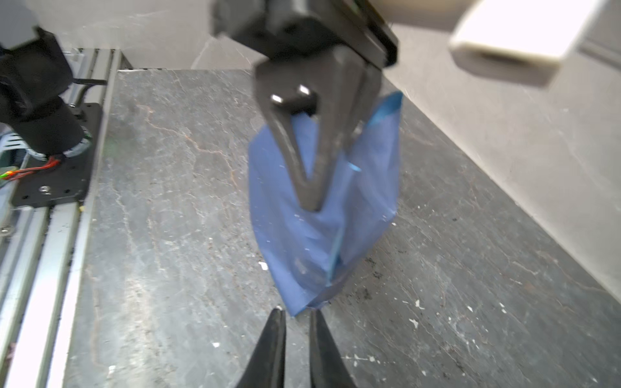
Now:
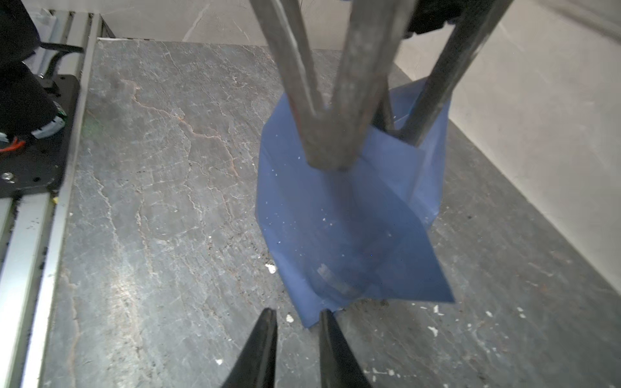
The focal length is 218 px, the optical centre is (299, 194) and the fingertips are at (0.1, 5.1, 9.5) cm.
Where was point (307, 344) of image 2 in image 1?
[295, 332]
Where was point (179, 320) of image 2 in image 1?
[182, 308]
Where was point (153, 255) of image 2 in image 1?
[161, 254]
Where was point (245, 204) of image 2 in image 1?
[242, 210]
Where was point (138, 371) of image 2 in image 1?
[147, 350]
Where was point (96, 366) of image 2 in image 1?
[112, 345]
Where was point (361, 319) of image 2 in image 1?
[345, 311]
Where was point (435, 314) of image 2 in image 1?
[417, 308]
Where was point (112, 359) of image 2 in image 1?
[126, 339]
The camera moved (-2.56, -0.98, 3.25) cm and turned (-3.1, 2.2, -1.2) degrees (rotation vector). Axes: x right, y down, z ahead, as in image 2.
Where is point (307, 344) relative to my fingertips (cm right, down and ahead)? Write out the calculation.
Same point in image 1: (295, 332)
Lens distortion: small
Corrected for the turn = (295, 332) rotated by (3.1, -2.2, 1.2) degrees = (284, 316)
Parallax in y = 316 - 344 = -28 px
Pixels from centre = 316 - 194 = 122 px
Depth = (focal length * move down - pixels from centre * move ahead) / parallax = (218 * (-0.98) - 122 * 3.25) / (-28) = (-213.64 - 396.5) / (-28) = -610.14 / (-28) = 21.8 cm
Right of the camera ≈ 0.9 cm
Down from the camera ≈ 14.0 cm
Offset = (right, down, depth) - fingertips = (0.9, 14.0, 21.8) - (0.1, 5.1, 9.5) = (0.8, 8.9, 12.3) cm
Would closing now pinch that exact spot? no
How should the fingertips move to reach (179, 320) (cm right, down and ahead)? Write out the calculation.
Same point in image 1: (182, 308)
Lens distortion: small
Corrected for the turn = (182, 308) rotated by (3.1, -2.2, 1.2) degrees = (172, 293)
Parallax in y = 293 - 320 = -27 px
Pixels from centre = 293 - 194 = 99 px
Depth = (focal length * move down - pixels from centre * move ahead) / parallax = (218 * (-0.98) - 99 * 3.25) / (-27) = (-213.64 - 321.75) / (-27) = -535.39 / (-27) = 19.8 cm
Right of the camera ≈ -10.9 cm
Down from the camera ≈ 10.6 cm
Offset = (right, down, depth) - fingertips = (-10.9, 10.6, 19.8) - (0.1, 5.1, 9.5) = (-11.0, 5.5, 10.3) cm
Would closing now pinch that exact spot? no
